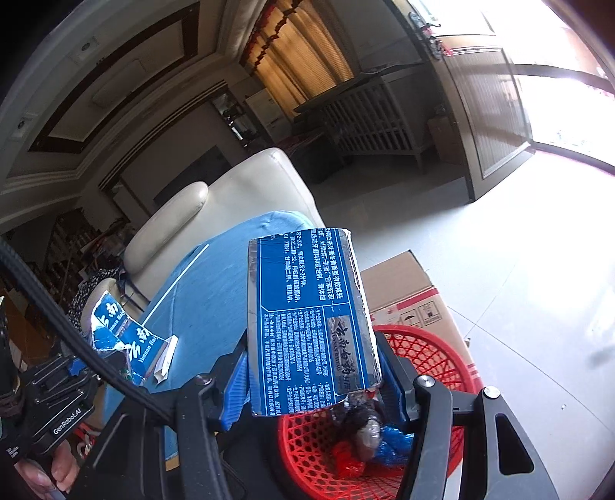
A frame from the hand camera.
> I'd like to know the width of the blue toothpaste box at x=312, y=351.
around 5.5 centimeters
